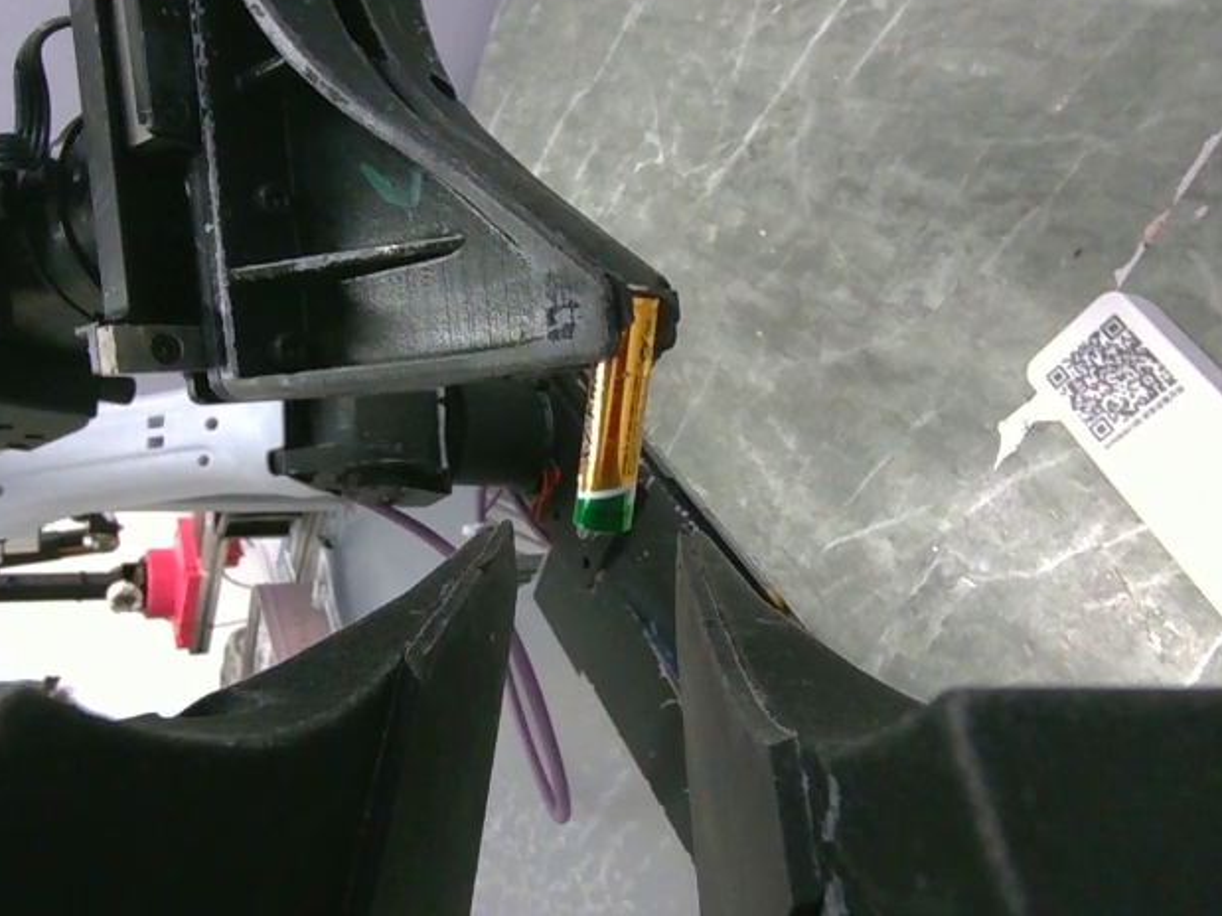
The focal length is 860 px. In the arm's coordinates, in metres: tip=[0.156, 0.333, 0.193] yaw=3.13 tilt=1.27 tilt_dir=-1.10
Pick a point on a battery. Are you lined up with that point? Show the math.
Battery: pixel (612, 427)
Going straight down, the gripper lands at: (1119, 549)
Gap right in the picture ≈ 0.007 m (measured in the arm's xy plane; from this camera angle, the point appears left of the landing spot)
Gap up in the picture ≈ 0.020 m
Picture right, in the arm's axes = (cos(yaw), sin(yaw)) = (cos(3.13), sin(3.13)) = (-1.000, 0.012)
Picture up, in the arm's axes = (-sin(yaw), cos(yaw)) = (-0.012, -1.000)
Move = gap right × picture right + gap up × picture up = 0.007 × (-1.000, 0.012) + 0.020 × (-0.012, -1.000) = (-0.007, -0.020) m
Goal = tip + move = (0.156, 0.333) + (-0.007, -0.020) = (0.149, 0.313) m
Distance to move = √((-0.007)² + (-0.020)²) = 0.021 m
Lined up (within 0.02 m)? 0.021 ≥ 0.02, so no
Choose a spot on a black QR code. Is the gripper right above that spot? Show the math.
Black QR code: pixel (1112, 378)
Going straight down, the gripper lands at: (1119, 549)
Gap right in the picture ≈ 0.012 m
Gap up in the picture ≈ 0.046 m
Picture right, in the arm's axes = (cos(yaw), sin(yaw)) = (cos(3.13), sin(3.13)) = (-1.000, 0.012)
Picture up, in the arm's axes = (-sin(yaw), cos(yaw)) = (-0.012, -1.000)
Move = gap right × picture right + gap up × picture up = 0.012 × (-1.000, 0.012) + 0.046 × (-0.012, -1.000) = (-0.013, -0.046) m
Goal = tip + move = (0.156, 0.333) + (-0.013, -0.046) = (0.143, 0.287) m
Distance to move = √((-0.013)² + (-0.046)²) = 0.048 m
Lined up (within 0.02 m)? 0.048 ≥ 0.02, so no
